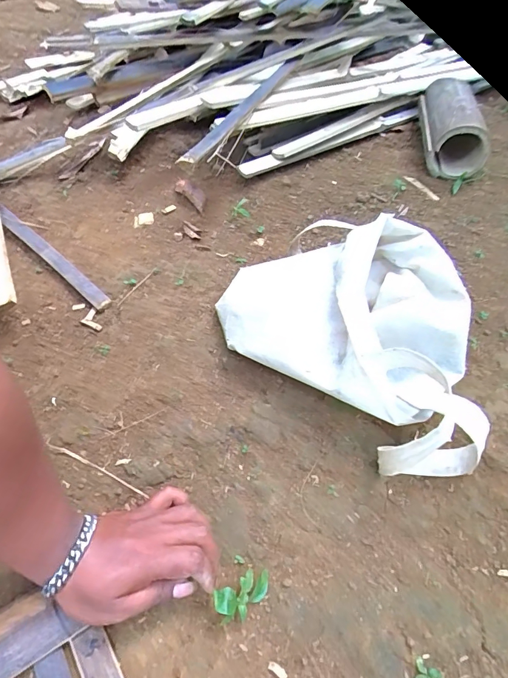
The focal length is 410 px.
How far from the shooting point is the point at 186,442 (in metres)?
0.46

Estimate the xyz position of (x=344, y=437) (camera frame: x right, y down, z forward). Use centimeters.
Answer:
(10.1, 10.9, 45.7)

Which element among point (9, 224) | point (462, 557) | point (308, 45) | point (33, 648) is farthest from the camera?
point (308, 45)

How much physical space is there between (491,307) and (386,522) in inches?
13.50

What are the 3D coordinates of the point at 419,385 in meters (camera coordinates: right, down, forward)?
(0.179, 0.050, 0.444)

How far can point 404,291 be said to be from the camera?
46.5 cm

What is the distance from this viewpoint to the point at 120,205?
764mm

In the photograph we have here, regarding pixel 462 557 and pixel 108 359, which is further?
pixel 108 359

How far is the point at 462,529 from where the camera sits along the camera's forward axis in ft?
1.33

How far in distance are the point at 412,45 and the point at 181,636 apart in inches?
58.56

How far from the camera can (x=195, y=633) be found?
1.205 feet

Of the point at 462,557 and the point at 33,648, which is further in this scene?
the point at 462,557

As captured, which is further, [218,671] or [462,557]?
[462,557]

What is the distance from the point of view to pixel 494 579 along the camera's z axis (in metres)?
0.39

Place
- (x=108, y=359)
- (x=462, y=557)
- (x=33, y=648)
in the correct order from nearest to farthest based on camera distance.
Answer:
(x=33, y=648) < (x=462, y=557) < (x=108, y=359)

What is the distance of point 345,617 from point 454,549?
4.98 inches

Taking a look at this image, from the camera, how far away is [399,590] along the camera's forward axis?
0.38m

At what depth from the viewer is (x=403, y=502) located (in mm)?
421

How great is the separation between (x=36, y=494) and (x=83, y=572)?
8.8 cm

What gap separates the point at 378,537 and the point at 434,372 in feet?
0.57

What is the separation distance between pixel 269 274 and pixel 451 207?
1.331 ft

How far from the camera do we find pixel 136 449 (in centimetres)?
46.5

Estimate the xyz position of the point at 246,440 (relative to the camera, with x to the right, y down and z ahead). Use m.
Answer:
(-0.008, 0.114, 0.462)
